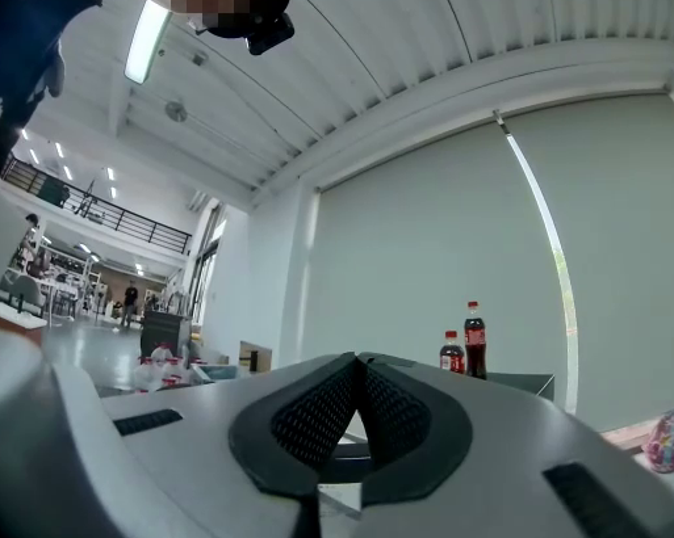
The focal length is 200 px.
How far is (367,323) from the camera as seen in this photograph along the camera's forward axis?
4.015 feet

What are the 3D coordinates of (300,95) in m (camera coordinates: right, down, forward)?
(-0.327, -1.369, 1.245)

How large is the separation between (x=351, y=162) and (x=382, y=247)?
87.3cm

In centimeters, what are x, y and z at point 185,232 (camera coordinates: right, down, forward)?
(-489.2, -108.8, 559.3)

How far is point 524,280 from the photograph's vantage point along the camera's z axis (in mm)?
698

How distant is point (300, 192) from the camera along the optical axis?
182.0 cm

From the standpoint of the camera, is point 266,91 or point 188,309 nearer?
point 266,91

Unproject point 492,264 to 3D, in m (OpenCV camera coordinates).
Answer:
(0.772, -0.014, 0.819)

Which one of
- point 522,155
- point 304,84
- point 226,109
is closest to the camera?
point 522,155

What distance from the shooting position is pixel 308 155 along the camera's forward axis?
175.5 centimetres

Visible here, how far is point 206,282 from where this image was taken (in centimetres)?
427.2

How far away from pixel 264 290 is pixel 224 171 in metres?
1.634

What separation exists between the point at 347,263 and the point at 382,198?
1.804ft

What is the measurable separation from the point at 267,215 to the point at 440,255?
1.871 metres

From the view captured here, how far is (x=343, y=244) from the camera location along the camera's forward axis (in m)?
1.528

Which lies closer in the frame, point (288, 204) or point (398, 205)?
point (398, 205)

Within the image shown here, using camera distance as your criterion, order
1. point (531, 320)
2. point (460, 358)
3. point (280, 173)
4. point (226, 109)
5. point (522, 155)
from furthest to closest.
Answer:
point (280, 173) → point (226, 109) → point (522, 155) → point (531, 320) → point (460, 358)

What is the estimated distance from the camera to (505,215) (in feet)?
2.648

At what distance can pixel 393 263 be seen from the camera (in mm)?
1202

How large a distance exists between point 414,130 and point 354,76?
2.014ft

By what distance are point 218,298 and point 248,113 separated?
2.276 m

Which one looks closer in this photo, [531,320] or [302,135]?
[531,320]

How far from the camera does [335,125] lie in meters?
1.509
